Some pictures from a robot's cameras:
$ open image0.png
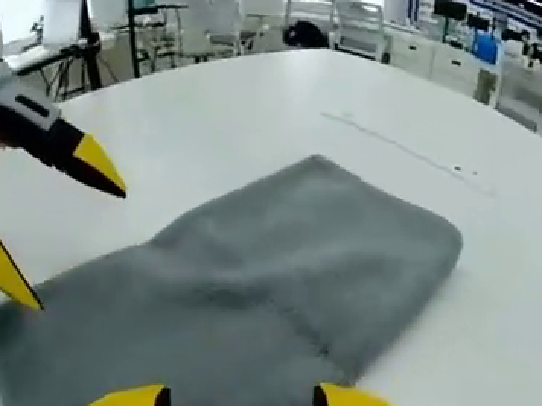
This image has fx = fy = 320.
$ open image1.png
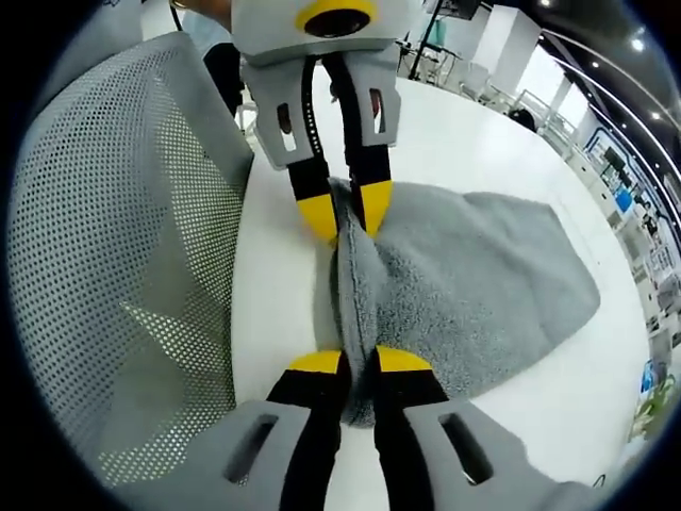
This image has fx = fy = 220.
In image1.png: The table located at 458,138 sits 0.32 m from the camera.
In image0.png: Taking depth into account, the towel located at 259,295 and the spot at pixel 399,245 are 0.13 m apart.
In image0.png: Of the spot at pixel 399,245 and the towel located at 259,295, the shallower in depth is the towel located at 259,295.
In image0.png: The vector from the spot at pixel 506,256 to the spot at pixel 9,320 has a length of 0.45 m.
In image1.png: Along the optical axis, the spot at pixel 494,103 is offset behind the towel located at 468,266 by 2.12 m.
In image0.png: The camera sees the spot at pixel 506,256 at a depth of 0.27 m.
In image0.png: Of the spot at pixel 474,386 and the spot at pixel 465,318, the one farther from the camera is the spot at pixel 465,318.
